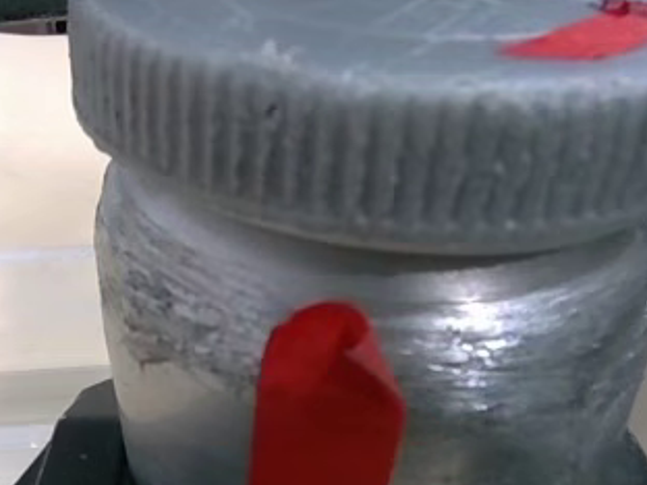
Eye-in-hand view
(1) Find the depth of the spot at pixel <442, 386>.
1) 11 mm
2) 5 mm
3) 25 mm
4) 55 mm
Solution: 4) 55 mm
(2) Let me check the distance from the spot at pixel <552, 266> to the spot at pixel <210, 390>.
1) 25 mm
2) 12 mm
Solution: 1) 25 mm
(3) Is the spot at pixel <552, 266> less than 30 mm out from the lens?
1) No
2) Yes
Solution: 1) No
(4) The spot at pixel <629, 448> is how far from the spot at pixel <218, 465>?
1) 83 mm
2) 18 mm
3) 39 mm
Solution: 3) 39 mm
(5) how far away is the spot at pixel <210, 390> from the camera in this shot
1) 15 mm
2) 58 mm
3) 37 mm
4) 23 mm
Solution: 2) 58 mm
